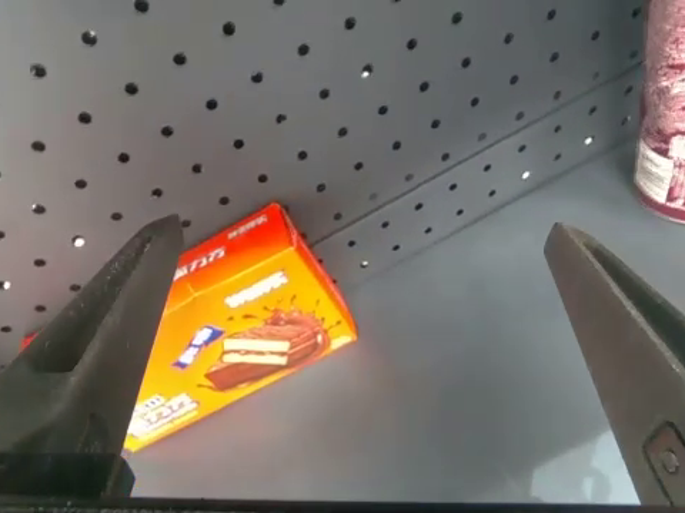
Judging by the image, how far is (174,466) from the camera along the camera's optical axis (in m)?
0.293

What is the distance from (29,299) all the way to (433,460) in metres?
0.251

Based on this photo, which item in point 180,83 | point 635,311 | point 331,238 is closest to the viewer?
point 635,311

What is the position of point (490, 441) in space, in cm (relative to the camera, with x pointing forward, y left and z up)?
(23.3, -7.2, -9.1)

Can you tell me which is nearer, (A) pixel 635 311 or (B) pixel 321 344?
(A) pixel 635 311

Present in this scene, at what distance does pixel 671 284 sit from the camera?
25.8 cm

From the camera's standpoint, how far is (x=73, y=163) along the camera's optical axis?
0.777 ft

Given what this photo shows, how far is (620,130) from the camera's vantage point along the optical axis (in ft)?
1.091

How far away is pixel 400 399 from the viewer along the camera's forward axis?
0.266 meters

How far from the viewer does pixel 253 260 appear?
248mm

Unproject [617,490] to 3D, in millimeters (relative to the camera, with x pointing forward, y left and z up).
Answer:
(206, -119, -102)

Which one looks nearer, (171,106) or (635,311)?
(635,311)

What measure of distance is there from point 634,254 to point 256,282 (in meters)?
0.217

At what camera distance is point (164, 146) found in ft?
0.809

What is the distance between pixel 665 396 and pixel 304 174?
230 mm

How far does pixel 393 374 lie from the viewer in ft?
0.918

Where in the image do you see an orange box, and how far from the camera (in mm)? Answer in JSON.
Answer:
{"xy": [234, 321], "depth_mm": 267}

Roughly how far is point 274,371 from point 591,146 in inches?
10.49
